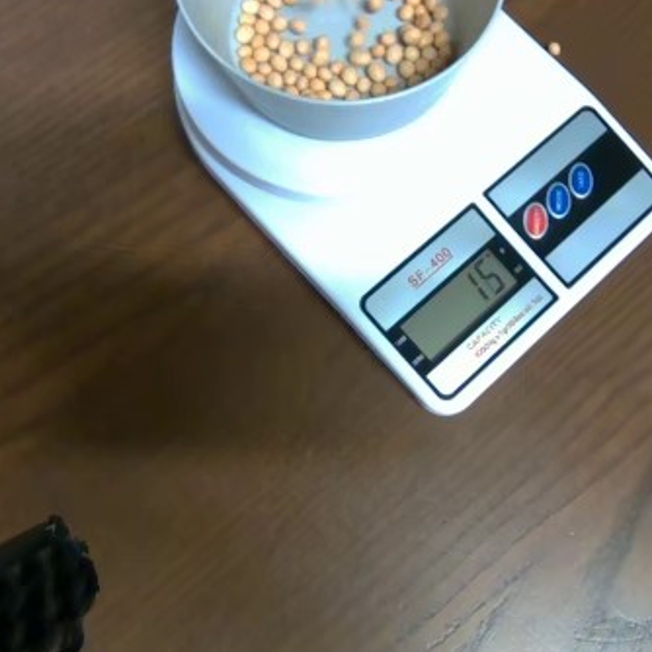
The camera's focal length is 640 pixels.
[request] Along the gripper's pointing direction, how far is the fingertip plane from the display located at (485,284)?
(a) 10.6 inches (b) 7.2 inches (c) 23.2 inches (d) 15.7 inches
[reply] b
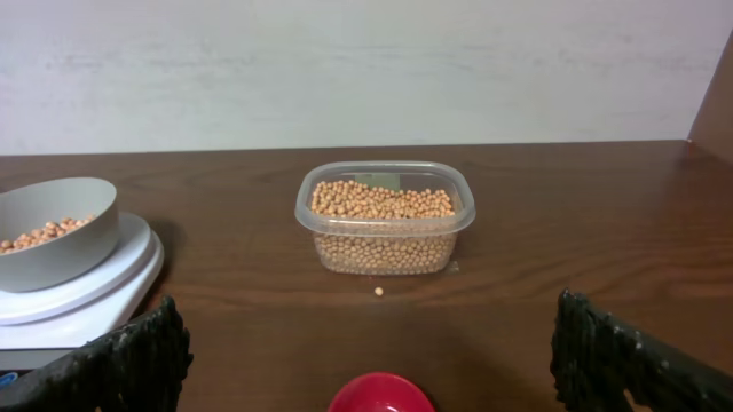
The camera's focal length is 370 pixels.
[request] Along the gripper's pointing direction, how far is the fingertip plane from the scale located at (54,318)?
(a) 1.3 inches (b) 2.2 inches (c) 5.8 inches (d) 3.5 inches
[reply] c
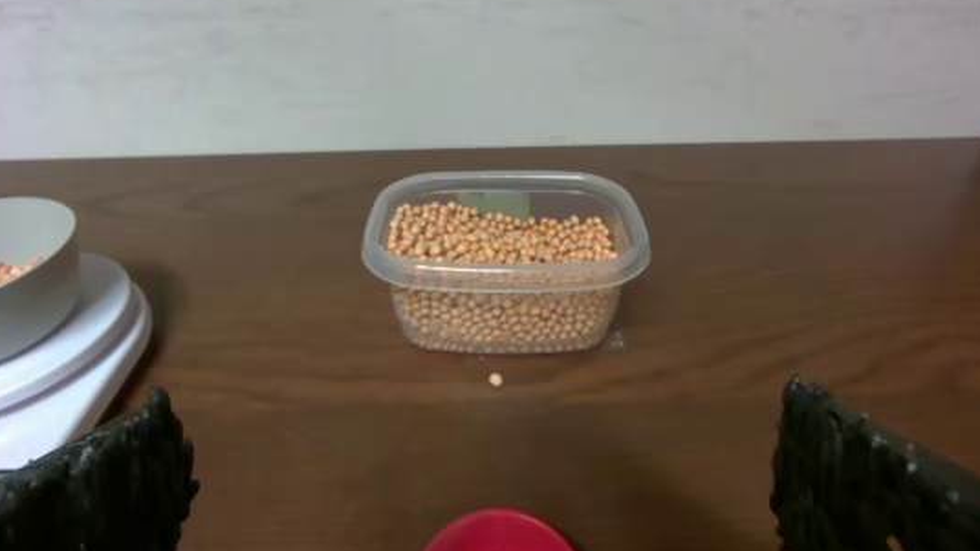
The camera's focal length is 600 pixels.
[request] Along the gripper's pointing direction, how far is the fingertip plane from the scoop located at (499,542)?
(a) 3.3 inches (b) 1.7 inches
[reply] a
